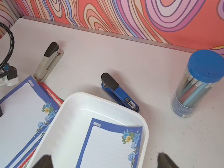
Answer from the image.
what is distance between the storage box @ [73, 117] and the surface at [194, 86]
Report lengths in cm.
35.0 cm
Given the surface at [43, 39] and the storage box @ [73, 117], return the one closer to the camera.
the storage box @ [73, 117]
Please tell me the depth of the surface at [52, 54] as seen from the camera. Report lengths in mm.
595 mm
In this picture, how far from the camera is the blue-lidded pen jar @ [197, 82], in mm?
332 mm
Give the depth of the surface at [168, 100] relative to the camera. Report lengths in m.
0.514 m
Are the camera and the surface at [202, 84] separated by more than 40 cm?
no
